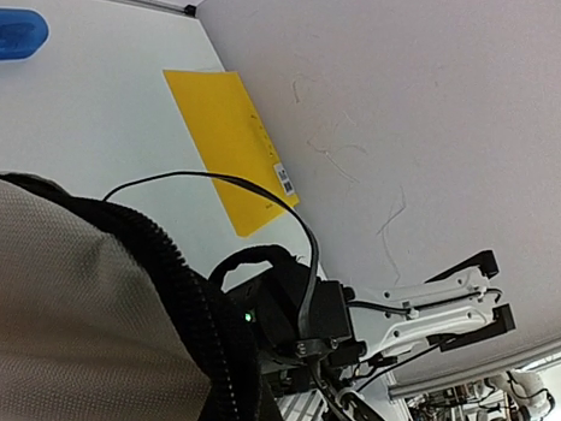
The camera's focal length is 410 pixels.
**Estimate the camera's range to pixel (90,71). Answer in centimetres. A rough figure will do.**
About 50 centimetres

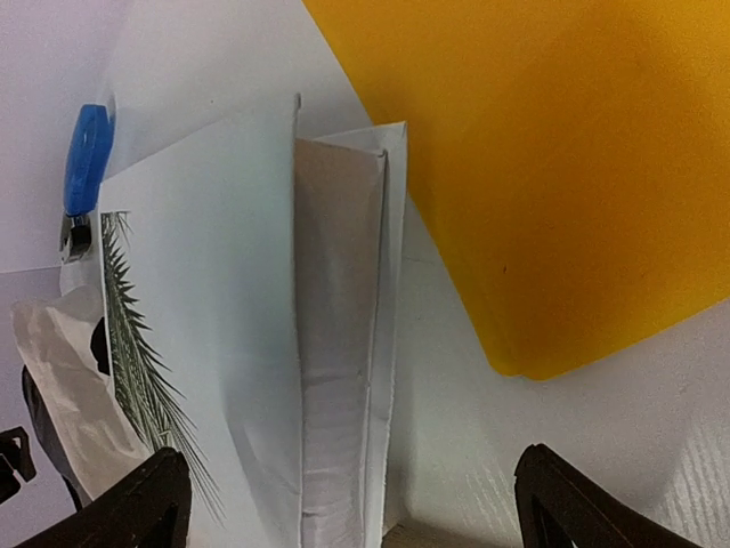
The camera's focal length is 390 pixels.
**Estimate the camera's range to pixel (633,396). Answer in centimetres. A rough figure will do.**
About 9 centimetres

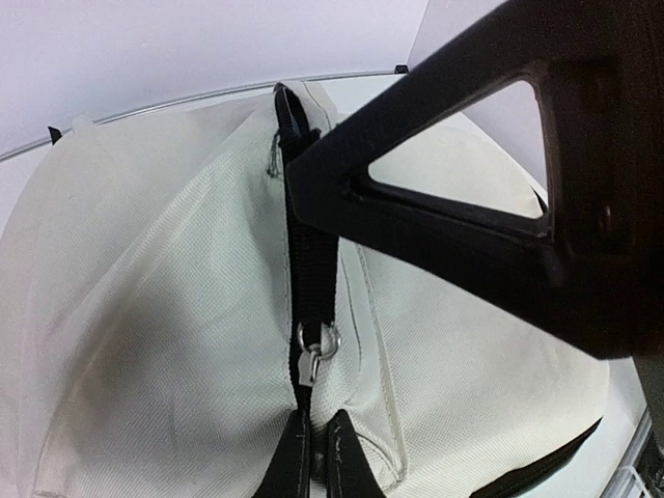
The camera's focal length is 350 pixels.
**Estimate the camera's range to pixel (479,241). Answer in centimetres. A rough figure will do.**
About 6 centimetres

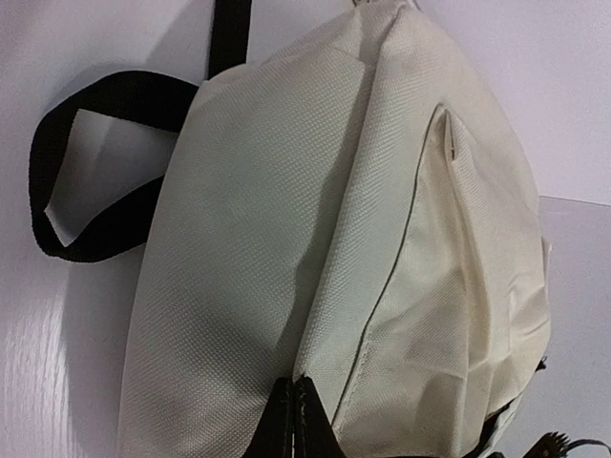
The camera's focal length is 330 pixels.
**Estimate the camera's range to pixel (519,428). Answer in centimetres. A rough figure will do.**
About 60 centimetres

